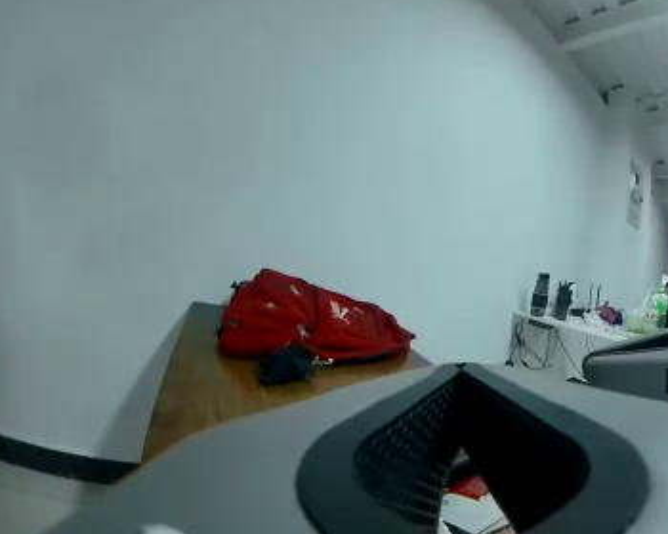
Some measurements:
Tell me the depth offset from the spot at pixel (422, 109) to the spot at pixel (617, 178).
[a] 46.6cm
[b] 96.4cm
[a] 46.6cm
camera to the spot at pixel (504, 311) distance pls
[a] 138.2cm
[b] 298.8cm
[a] 138.2cm
Relative to the camera, is the spot at pixel (520, 266) nearer than the spot at pixel (210, 20)?
[a] Yes
[b] No
[b] No
Work out how far the spot at pixel (256, 77) is from the camera's viewpoint.
[a] 57.5cm
[b] 84.7cm
[c] 39.0cm
[d] 26.4cm
[b] 84.7cm
Let me know the depth of the spot at pixel (634, 8).
[a] 16.9cm
[b] 33.7cm
[c] 67.2cm
[d] 133.8cm
[c] 67.2cm
